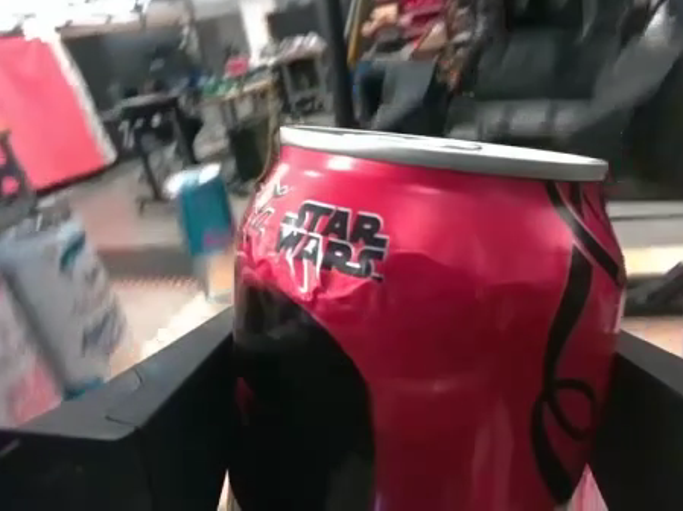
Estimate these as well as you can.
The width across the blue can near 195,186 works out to 4.6cm.
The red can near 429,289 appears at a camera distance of 6.3cm.
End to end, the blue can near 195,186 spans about 7.9cm.
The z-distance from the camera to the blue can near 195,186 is 43.7cm.
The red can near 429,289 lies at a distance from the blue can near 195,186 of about 40.7cm.
